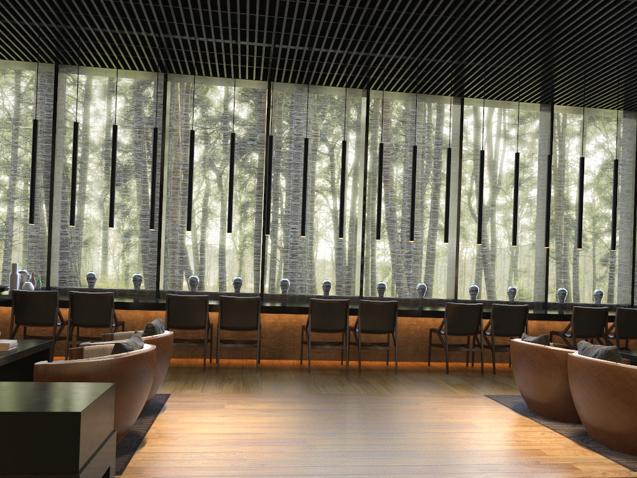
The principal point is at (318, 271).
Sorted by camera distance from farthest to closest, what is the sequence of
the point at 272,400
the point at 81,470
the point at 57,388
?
1. the point at 272,400
2. the point at 57,388
3. the point at 81,470

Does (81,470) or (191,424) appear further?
(191,424)

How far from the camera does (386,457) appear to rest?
10.9 feet

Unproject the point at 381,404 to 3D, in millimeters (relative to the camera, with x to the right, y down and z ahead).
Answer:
(543, 1139, 4733)

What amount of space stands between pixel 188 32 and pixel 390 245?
15842 mm

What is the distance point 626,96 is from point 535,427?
6.37 meters

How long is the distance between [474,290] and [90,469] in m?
7.27

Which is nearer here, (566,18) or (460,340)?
(566,18)

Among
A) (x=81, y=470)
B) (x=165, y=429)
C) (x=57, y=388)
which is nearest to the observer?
(x=81, y=470)

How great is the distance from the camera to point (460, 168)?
856 centimetres

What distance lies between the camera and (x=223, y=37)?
22.4ft

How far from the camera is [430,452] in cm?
345

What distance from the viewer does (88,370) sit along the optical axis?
3.02 m

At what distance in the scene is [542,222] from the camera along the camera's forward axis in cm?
880

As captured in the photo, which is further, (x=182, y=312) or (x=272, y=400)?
(x=182, y=312)

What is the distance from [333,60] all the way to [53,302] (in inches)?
180

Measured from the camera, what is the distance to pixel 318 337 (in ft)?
23.1

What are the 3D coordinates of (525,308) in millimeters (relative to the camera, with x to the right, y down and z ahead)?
(2478, 439, 6578)

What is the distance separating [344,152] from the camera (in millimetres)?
7112

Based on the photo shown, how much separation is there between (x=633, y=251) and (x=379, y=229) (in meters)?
4.68

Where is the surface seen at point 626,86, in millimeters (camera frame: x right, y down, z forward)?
(4383, -2635, 7830)

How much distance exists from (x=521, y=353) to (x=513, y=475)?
61.8 inches

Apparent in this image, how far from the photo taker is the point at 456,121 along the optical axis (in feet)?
28.6
